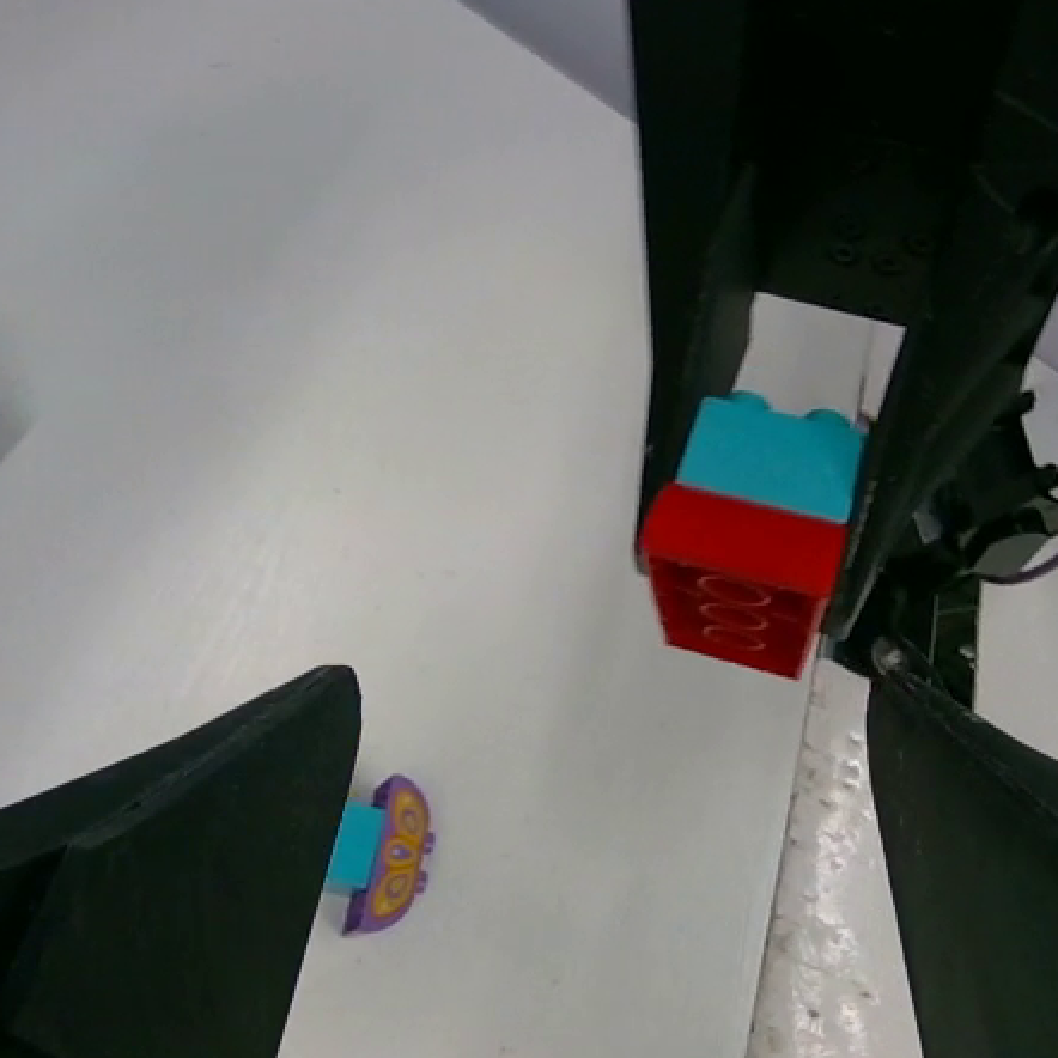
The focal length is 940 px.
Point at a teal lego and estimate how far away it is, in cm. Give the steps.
Position in the image: (752, 453)
Edges: (693, 433), (855, 472)
Span in the image = √((855 - 693)² + (472 - 433)²) = 167 px
Real span ≈ 3.0 cm
Depth = focal length · real span / span in the image = 940 · 3.0 / 167 = 16.9 cm
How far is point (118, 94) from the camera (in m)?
0.479
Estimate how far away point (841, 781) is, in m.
0.540
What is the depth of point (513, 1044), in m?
0.398
